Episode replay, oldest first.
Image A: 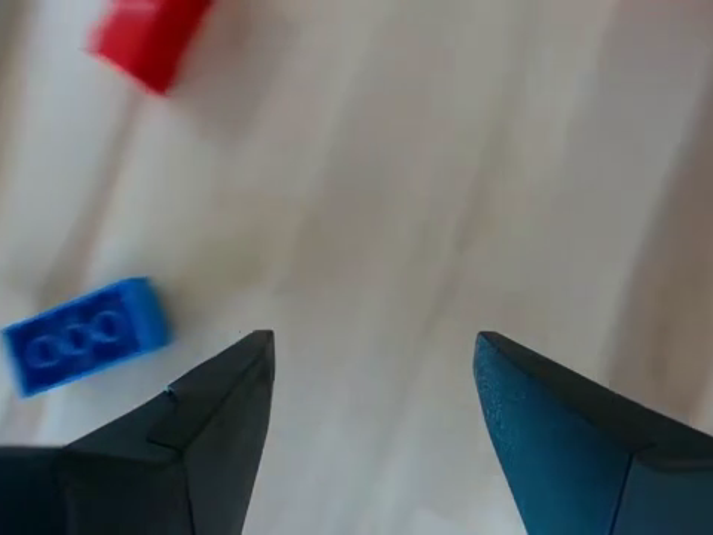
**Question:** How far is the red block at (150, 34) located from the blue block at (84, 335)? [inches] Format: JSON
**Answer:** {"result_in": 5.0}

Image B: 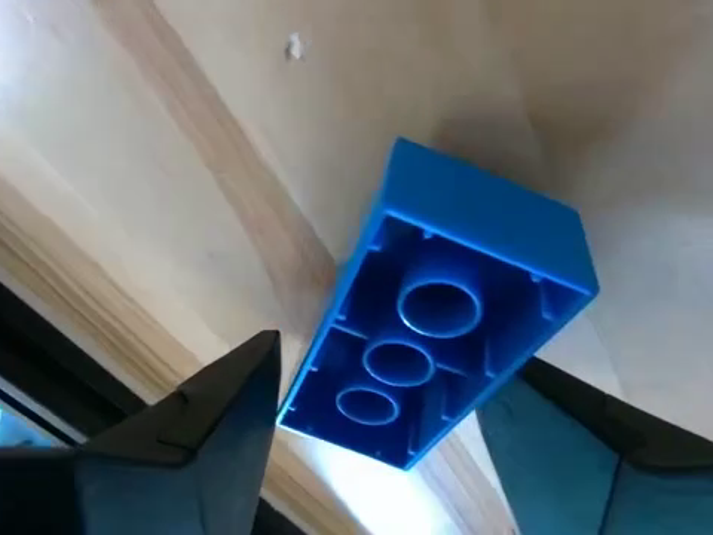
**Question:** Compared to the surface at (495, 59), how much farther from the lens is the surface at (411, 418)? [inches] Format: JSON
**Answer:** {"result_in": 1.3}

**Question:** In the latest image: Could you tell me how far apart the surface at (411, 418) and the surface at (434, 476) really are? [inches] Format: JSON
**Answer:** {"result_in": 2.3}

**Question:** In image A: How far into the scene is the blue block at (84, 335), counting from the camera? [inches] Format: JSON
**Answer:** {"result_in": 7.9}

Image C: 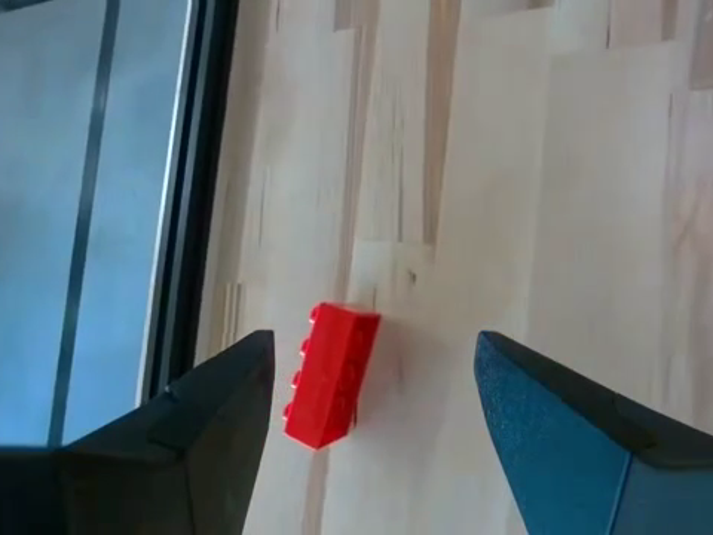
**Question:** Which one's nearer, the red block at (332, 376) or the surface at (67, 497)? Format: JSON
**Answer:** {"result": "surface at (67, 497)"}

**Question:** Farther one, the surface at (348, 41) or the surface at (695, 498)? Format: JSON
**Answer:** {"result": "surface at (348, 41)"}

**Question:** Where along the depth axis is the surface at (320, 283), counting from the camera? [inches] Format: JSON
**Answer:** {"result_in": 9.9}

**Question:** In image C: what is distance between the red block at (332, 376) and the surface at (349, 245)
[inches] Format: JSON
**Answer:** {"result_in": 2.7}

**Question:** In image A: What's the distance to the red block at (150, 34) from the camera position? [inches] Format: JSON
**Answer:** {"result_in": 7.4}

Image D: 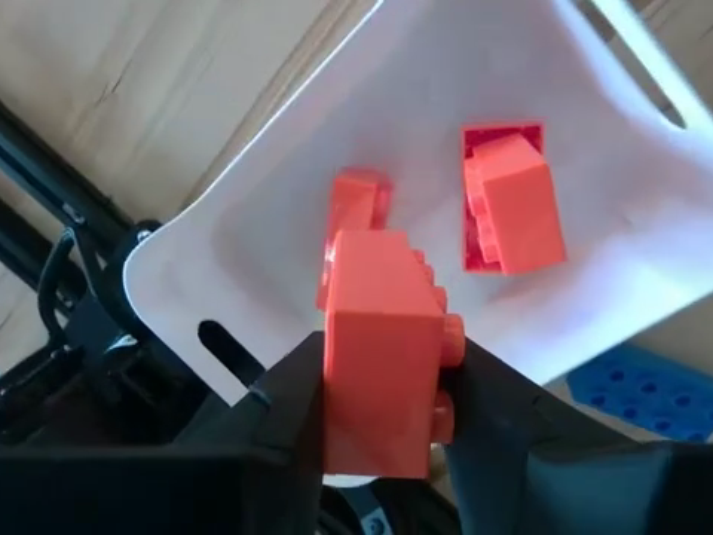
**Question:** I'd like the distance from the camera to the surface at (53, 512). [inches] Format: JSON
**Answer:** {"result_in": 1.4}

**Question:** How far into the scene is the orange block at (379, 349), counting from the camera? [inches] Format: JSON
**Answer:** {"result_in": 3.2}

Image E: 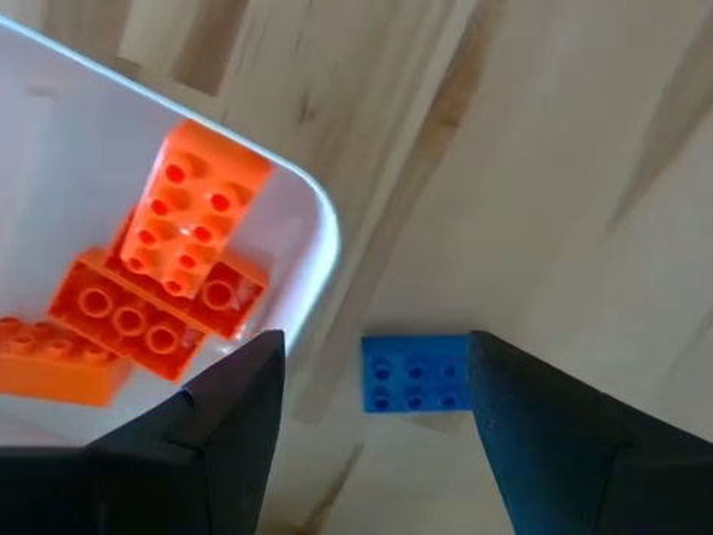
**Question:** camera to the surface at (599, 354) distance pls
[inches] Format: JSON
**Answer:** {"result_in": 9.9}

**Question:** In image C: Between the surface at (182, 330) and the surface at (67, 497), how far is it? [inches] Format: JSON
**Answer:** {"result_in": 10.0}

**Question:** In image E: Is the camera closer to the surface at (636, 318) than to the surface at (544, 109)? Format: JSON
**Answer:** {"result": false}

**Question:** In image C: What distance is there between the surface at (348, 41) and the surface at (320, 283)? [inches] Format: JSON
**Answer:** {"result_in": 5.1}

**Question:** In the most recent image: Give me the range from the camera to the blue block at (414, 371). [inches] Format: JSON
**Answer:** {"result_in": 8.9}

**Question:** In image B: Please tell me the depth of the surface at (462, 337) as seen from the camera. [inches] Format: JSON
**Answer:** {"result_in": 3.1}

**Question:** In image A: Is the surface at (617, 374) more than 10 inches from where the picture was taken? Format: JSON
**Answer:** {"result": false}

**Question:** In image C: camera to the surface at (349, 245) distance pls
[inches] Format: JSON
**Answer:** {"result_in": 9.7}

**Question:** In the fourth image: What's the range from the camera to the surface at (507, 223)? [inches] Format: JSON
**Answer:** {"result_in": 7.2}

